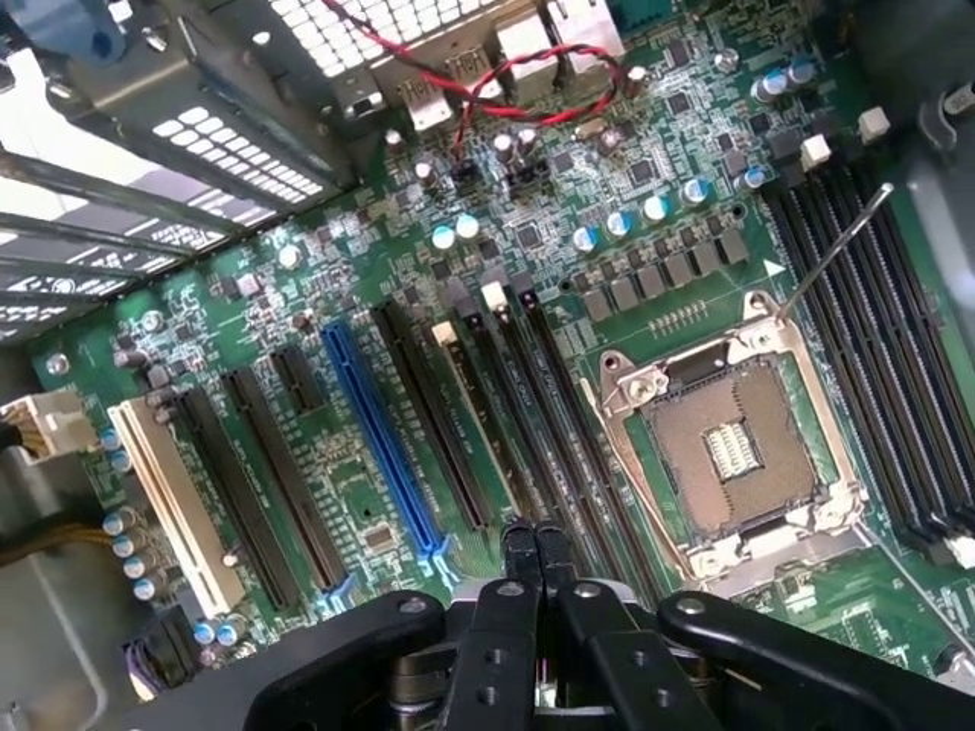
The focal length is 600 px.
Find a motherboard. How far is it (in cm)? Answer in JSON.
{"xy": [537, 328], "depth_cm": 21.4}
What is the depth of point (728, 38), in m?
0.21
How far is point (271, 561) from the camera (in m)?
0.23
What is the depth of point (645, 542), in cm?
22.3
